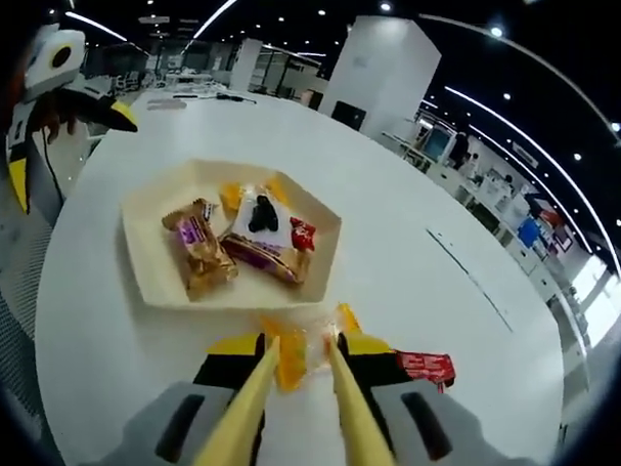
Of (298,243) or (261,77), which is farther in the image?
(261,77)

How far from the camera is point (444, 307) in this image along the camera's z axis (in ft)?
0.751

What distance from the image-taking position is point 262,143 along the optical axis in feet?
1.452

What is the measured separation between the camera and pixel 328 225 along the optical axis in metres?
0.234

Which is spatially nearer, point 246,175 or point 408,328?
point 408,328

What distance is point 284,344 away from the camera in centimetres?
12.1

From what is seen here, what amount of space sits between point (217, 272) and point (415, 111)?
372.5 centimetres

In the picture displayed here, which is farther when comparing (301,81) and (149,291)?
(301,81)

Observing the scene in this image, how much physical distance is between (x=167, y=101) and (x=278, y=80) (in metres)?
6.138

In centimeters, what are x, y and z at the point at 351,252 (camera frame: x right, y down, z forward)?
(4.8, 2.3, 25.0)

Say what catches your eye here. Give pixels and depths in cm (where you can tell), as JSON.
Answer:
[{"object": "tray", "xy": [153, 289]}, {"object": "clear white packet", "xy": [260, 213]}, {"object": "long purple-wrapped bar", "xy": [264, 256], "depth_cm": 16.9}, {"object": "purple label", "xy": [191, 233], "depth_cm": 15.1}, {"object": "small red packet", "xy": [303, 233], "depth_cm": 21.7}, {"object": "red wrapped bar", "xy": [427, 364], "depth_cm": 14.3}]

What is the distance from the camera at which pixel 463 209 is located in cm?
74.7

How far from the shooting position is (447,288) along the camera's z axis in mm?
264

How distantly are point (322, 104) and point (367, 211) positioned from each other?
10.723 ft

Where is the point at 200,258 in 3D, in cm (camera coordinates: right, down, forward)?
(-8.1, 1.8, 14.2)

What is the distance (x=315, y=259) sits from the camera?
0.199 meters

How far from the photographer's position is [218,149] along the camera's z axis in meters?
0.353

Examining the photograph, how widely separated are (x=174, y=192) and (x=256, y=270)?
133mm
